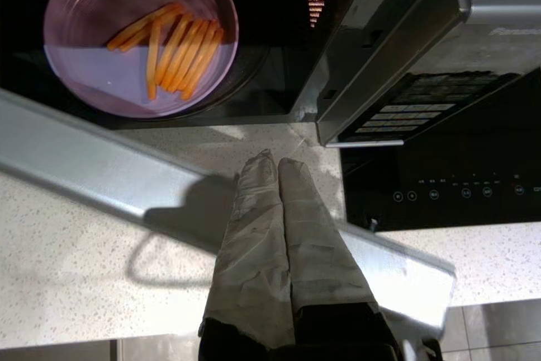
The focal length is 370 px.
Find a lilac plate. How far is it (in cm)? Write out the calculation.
Location: (102, 75)
Opposite edges: (47, 56), (234, 55)
Apparent size = sqrt((234 - 47)^2 + (56 - 55)^2) = 187 px
Actual size: about 19.4 cm
Depth = focal length * actual size / apparent size = 370 * 19.4 / 187 = 38.4 cm
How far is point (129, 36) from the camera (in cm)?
40.5
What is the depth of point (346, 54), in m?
0.28
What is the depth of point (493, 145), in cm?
49.4
